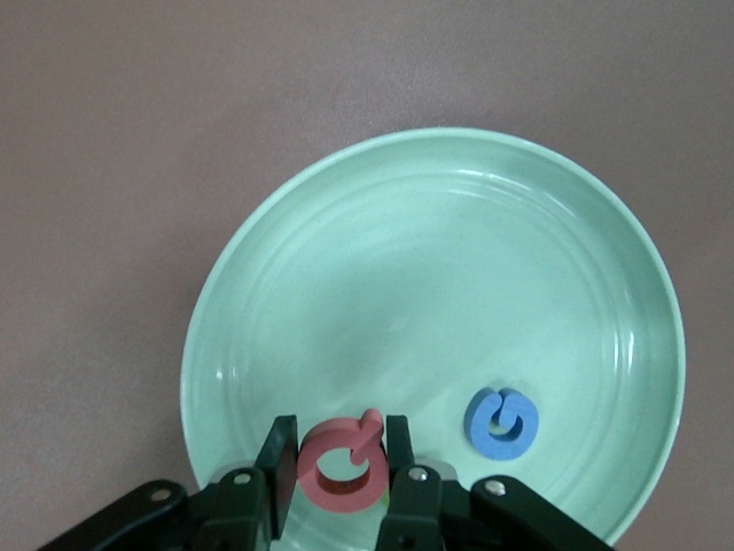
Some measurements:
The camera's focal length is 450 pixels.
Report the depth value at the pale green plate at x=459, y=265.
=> I'd estimate 18.8 cm.
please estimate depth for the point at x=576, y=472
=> 19.9 cm.
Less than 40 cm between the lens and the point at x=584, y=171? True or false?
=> true
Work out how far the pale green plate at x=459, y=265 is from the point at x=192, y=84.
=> roughly 13.0 cm
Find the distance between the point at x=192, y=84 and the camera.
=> Roughly 17.4 cm.
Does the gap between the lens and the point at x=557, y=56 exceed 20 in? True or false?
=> false
